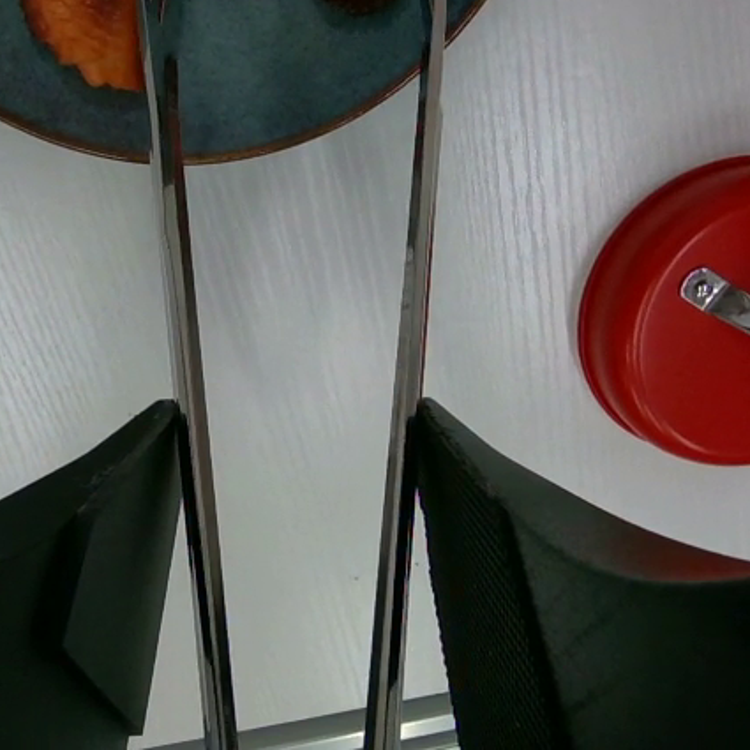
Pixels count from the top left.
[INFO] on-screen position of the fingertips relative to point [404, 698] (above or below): above
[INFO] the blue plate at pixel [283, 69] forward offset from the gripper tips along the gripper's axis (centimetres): 10.7
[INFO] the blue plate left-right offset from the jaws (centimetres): left 0.4
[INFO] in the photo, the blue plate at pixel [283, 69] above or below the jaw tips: above
